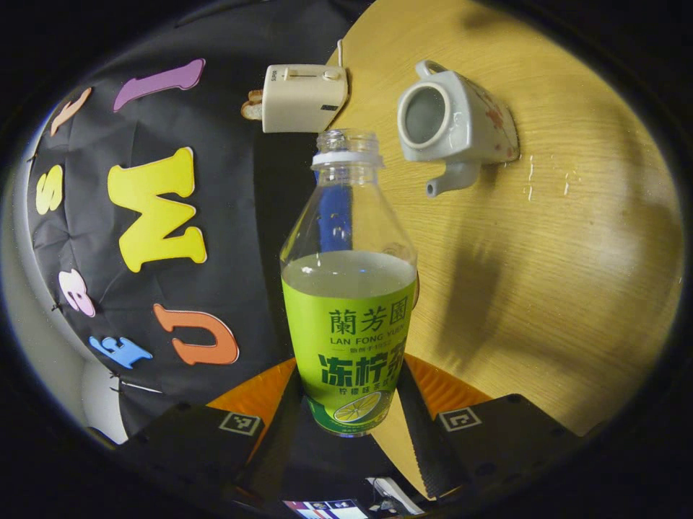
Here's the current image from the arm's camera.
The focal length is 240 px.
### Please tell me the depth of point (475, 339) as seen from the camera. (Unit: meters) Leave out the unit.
0.166

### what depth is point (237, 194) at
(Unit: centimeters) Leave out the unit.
51.0

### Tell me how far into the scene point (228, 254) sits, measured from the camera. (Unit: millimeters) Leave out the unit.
554

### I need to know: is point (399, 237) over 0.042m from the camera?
Yep.

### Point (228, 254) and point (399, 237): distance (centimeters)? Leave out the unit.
57.1

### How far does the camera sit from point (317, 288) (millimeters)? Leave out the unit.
82

